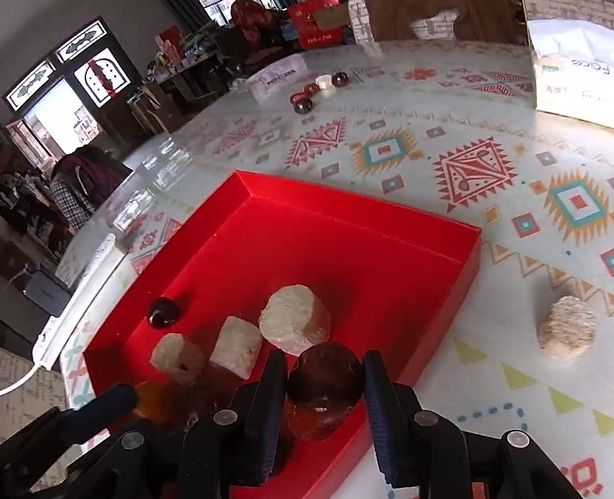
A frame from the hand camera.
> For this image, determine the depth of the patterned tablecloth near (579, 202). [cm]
approx. 16 centimetres
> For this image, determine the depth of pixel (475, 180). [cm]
approx. 21 centimetres
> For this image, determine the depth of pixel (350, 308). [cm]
approx. 18 centimetres
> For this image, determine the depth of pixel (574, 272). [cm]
approx. 14 centimetres
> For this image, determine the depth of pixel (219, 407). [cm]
approx. 15 centimetres
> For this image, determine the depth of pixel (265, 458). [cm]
approx. 7 centimetres
